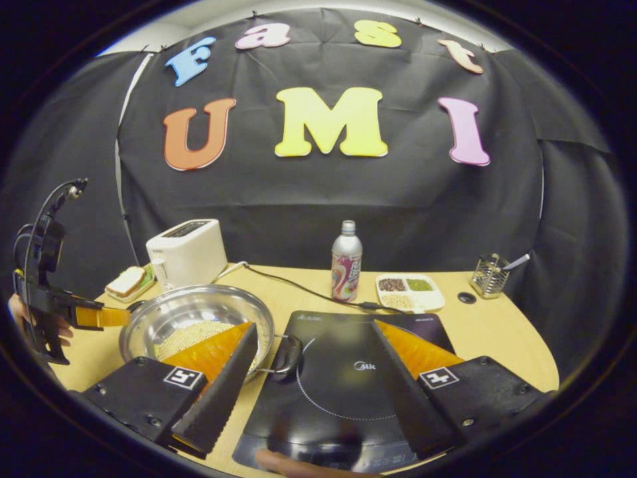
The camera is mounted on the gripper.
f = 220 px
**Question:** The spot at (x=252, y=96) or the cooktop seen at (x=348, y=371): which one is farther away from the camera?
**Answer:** The spot at (x=252, y=96)

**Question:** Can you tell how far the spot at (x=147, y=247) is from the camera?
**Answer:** 39.0 cm

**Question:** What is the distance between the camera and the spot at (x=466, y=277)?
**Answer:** 52.3 cm

